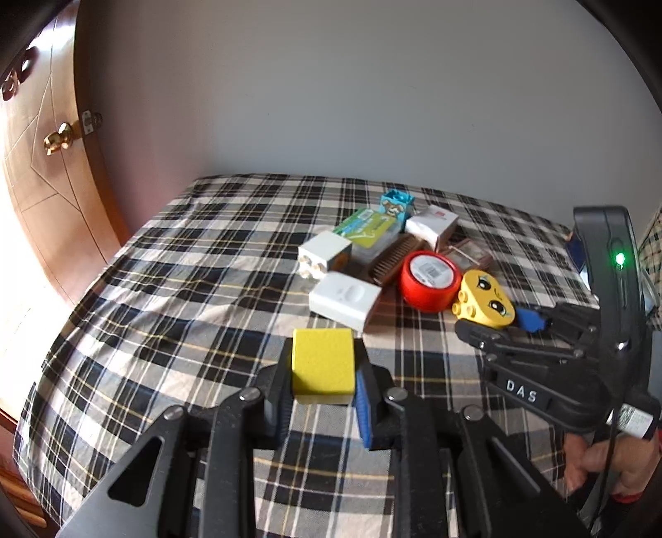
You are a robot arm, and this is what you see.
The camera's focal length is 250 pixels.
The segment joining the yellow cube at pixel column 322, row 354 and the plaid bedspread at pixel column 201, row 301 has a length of 0.159 m.
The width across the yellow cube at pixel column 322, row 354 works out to 0.024 m.
